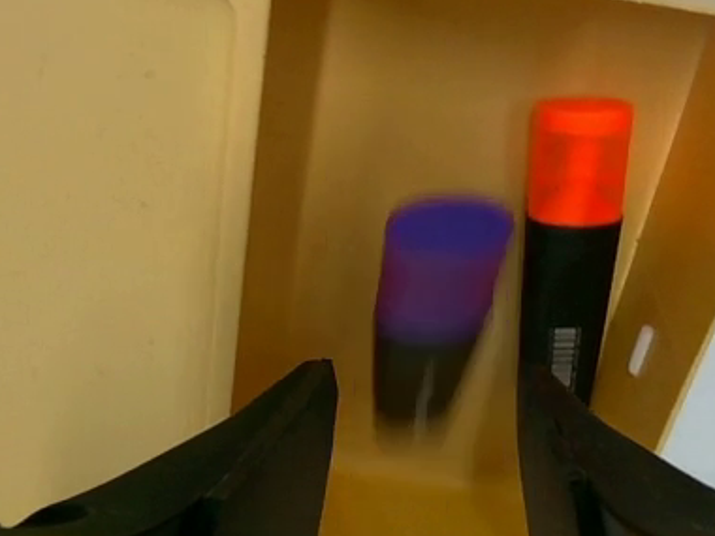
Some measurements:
**Would the orange-capped black marker at pixel (582,134) mostly fit inside a crop of the image's left half?
[A] no [B] yes**
[A]

**When a scanner sweeps this picture from top to bottom, does it reach the orange-capped black marker at pixel (582,134) later than the purple-capped marker at pixel (443,241)?
[A] no [B] yes**
[A]

**If the camera were level and pointing due south, would the mustard yellow drawer box at pixel (147,110) be toward the east or west?
[A] east [B] west**
[A]

**If the image were flipped so that up becomes down, which side of the orange-capped black marker at pixel (582,134) would the purple-capped marker at pixel (443,241) be on, right or left?
[A] right [B] left**
[B]

**If the photo were read like a map with north at the top, which of the purple-capped marker at pixel (443,241) or the orange-capped black marker at pixel (582,134) would be further south?
[A] the purple-capped marker [B] the orange-capped black marker**
[A]

**If a hand at the photo's centre reaches for the mustard yellow drawer box at pixel (147,110), does it go left or right?
[A] right [B] left**
[B]

